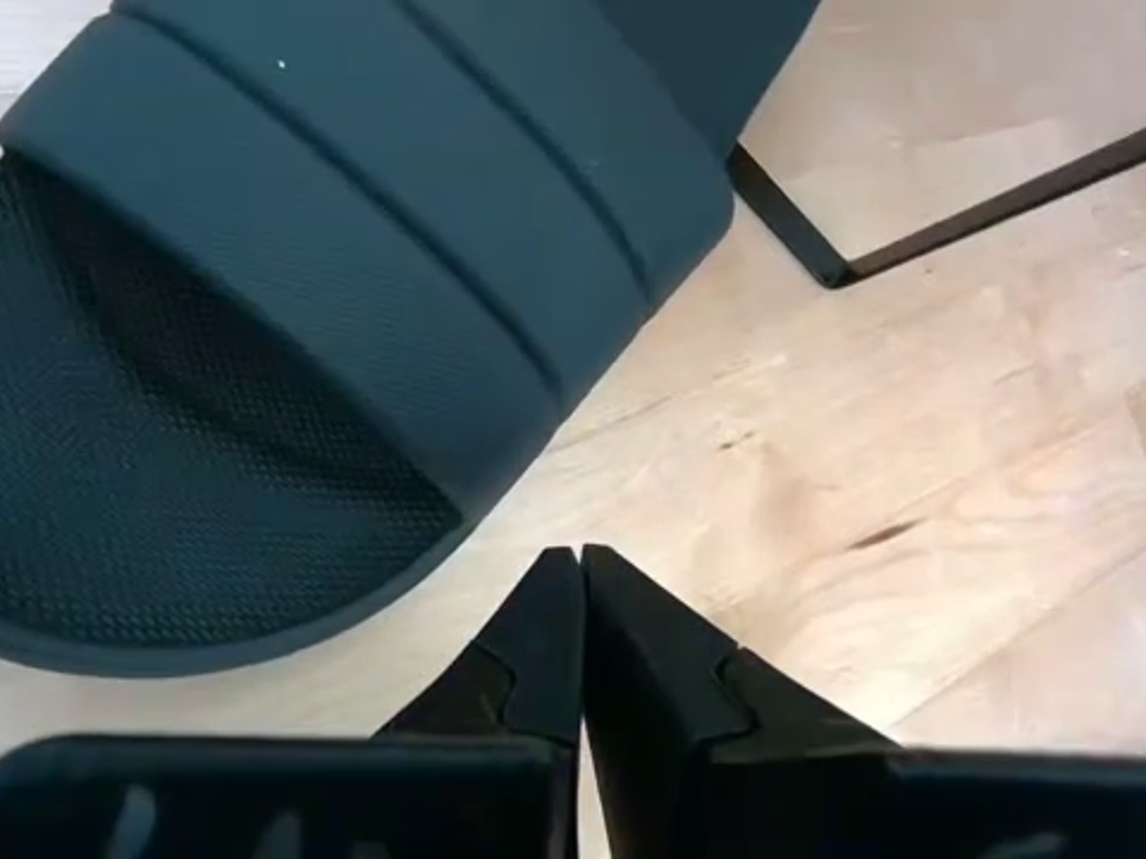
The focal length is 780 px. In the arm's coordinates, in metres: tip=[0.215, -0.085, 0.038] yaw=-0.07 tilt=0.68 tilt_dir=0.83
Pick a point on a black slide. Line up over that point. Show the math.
Black slide: pixel (266, 311)
Where the gripper would land: (420, 571)
Offset right in the picture ≈ -0.041 m
Offset up in the picture ≈ 0.033 m
Picture right, in the arm's axes = (cos(yaw), sin(yaw)) = (cos(-0.07), sin(-0.07)) = (0.998, -0.070)
Picture up, in the arm's axes = (-sin(yaw), cos(yaw)) = (0.070, 0.998)
Move = offset right × picture right + offset up × picture up = -0.041 × (0.998, -0.070) + 0.033 × (0.070, 0.998) = (-0.039, 0.036) m
New position = tip + move = (0.215, -0.085) + (-0.039, 0.036) = (0.176, -0.049) m
Length of the move = √((-0.039)² + 0.036²) = 0.053 m
Lined up before the move (within 0.02 m)? 0.053 ≥ 0.02, so no
